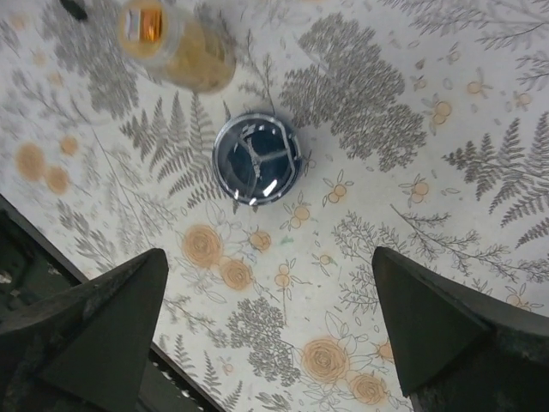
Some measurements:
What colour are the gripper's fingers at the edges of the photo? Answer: The gripper's fingers are black.
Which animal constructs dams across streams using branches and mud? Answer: The beaver
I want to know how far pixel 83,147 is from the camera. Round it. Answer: 37 cm.
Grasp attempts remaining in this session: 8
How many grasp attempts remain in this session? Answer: There are 8 grasp attempts remaining in this session.
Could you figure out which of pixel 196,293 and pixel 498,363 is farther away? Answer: Pixel 196,293.
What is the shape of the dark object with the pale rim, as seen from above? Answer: Round
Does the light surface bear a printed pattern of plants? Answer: Yes, the surface is decorated with printed leaves and flowers.
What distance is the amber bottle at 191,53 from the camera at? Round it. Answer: 25 cm.
